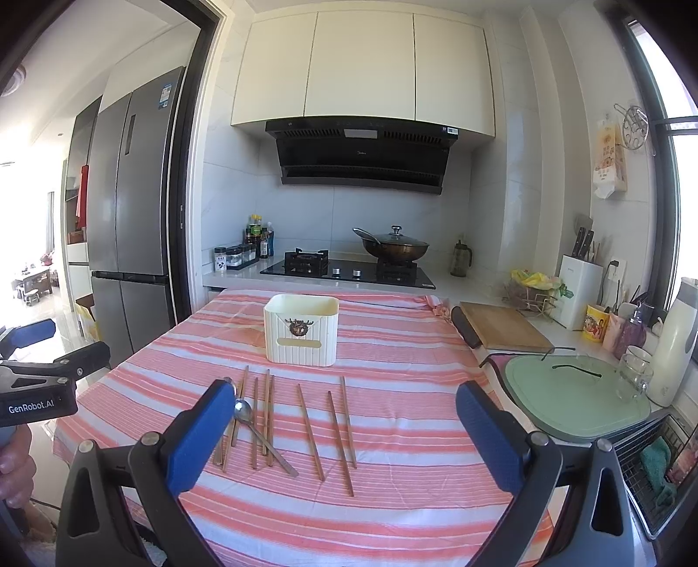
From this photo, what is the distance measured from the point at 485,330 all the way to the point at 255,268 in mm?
1015

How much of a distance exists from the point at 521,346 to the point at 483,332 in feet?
0.361

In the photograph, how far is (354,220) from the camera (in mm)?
1476

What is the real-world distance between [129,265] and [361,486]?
1.420m

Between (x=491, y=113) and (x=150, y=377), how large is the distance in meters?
1.553

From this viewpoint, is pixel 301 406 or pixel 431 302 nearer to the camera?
pixel 301 406

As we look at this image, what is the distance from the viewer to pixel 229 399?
105 mm

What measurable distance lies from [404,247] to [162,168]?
1.135 meters

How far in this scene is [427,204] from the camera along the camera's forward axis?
1.394 meters

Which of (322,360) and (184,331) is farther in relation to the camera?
(184,331)

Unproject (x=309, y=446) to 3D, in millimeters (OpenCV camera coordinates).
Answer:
(-54, 220, 363)

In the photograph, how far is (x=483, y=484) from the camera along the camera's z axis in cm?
27.9

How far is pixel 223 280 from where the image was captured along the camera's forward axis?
41.44 inches

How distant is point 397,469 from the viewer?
326 mm

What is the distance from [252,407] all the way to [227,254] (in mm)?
882

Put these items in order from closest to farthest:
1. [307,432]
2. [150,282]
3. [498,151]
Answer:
[307,432], [498,151], [150,282]

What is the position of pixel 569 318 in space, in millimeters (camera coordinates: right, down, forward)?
(779, 57, 683)

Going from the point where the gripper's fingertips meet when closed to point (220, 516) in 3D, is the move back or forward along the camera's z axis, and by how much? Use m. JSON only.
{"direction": "forward", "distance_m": 0.089}

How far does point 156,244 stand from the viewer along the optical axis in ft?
3.213

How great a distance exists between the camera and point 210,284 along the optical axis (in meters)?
1.066

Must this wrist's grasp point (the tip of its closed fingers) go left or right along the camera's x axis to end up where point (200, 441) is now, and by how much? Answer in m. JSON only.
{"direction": "left", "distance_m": 0.053}

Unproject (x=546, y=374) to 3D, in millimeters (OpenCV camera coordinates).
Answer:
(416, 150, 421)

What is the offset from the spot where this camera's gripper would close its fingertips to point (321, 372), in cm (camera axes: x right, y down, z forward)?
(-5.0, 11.6, 43.2)

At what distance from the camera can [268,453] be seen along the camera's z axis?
340 mm

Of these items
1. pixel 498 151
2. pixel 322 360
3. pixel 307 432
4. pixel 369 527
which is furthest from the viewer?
pixel 498 151

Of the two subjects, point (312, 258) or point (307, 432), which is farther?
point (312, 258)

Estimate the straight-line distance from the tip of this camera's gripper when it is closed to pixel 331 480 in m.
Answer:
0.269
